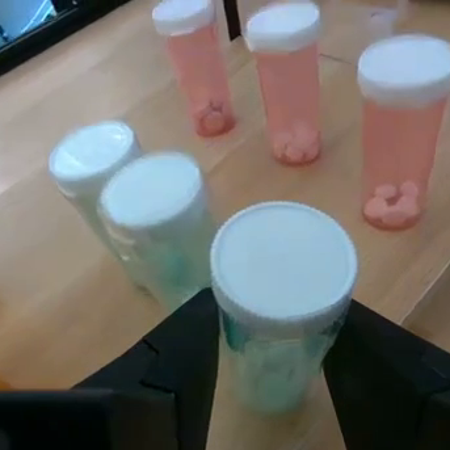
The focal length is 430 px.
Question: How wide does the hand have to open to take the white cap at (282, 248)?
Answer: The span of the white cap at (282, 248) from edge to edge is 2.5 cm.

Question: Quick check: how far is the small bottle at (407, 64) from the white cap at (282, 248)?
Answer: The distance of the small bottle at (407, 64) from the white cap at (282, 248) is about 7.7 cm.

